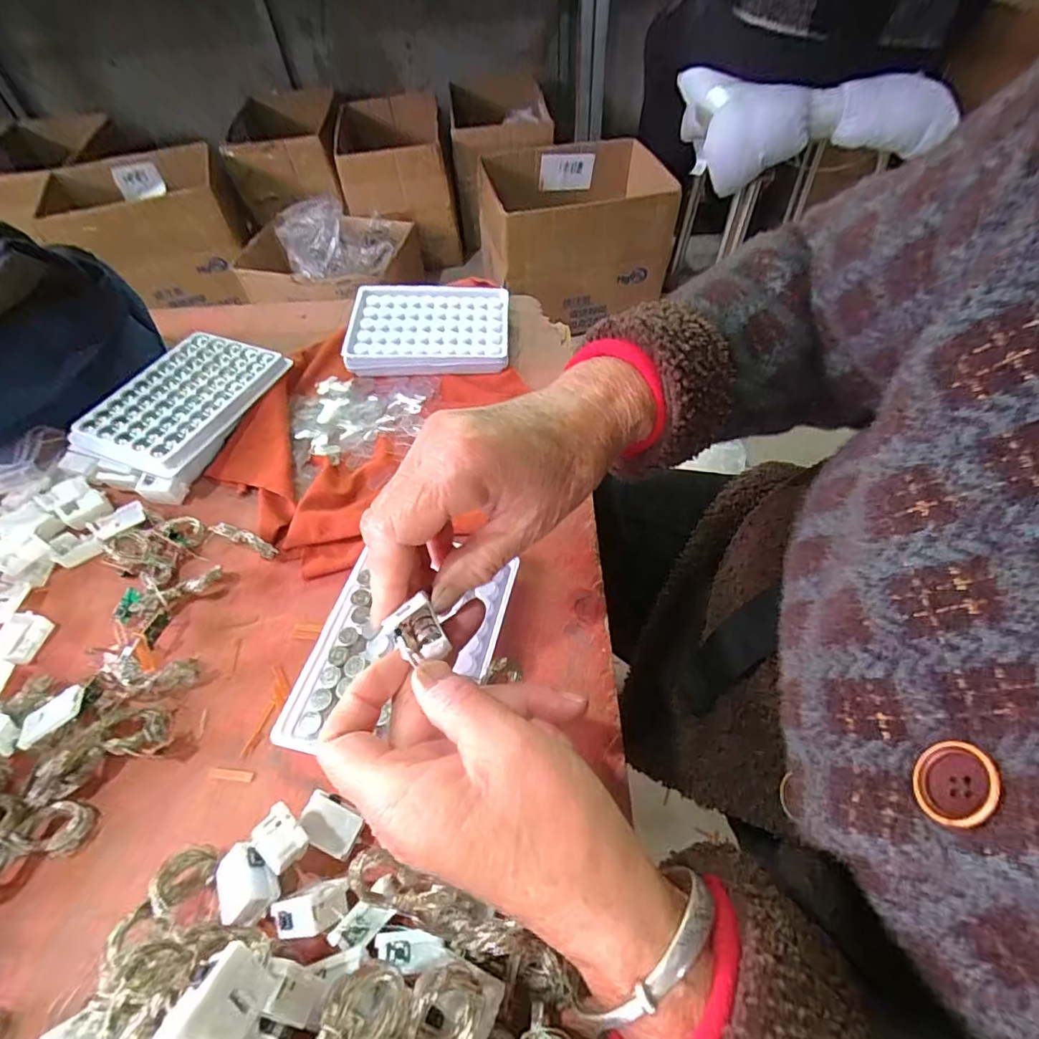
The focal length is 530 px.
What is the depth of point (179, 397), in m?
0.379
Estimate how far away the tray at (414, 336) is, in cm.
45.0
